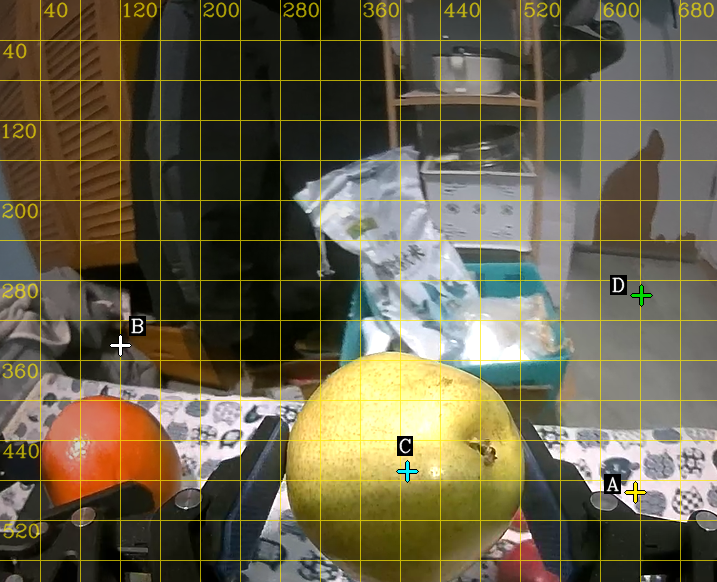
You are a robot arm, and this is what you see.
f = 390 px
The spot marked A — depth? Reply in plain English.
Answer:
28.6 centimetres from the camera.
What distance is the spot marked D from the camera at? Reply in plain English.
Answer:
About 114.3 centimetres from the camera.
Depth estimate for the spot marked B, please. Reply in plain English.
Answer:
Close to 99.0 centimetres.
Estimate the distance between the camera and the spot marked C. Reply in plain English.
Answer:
About 6.9 centimetres from the camera.
